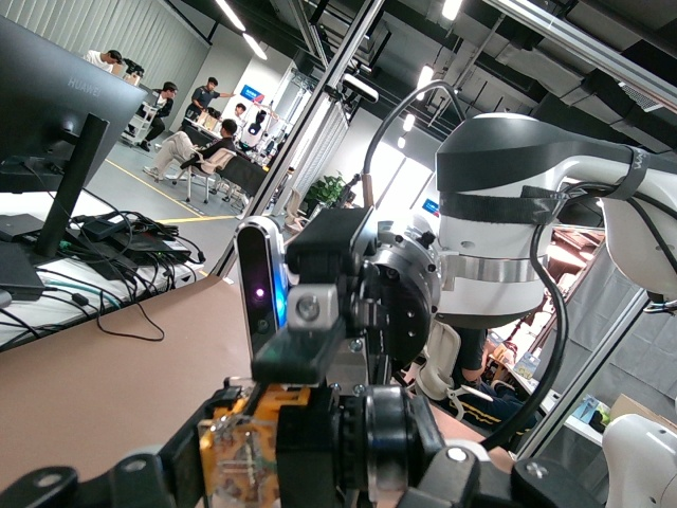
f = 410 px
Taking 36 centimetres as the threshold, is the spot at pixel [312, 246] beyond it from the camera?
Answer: no
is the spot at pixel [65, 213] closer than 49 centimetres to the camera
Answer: no
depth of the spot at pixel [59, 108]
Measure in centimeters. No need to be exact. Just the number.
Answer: 83
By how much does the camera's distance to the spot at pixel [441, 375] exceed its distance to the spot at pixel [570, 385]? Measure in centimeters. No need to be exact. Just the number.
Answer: 101
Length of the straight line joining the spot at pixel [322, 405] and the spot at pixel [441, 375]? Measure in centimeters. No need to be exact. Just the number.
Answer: 230
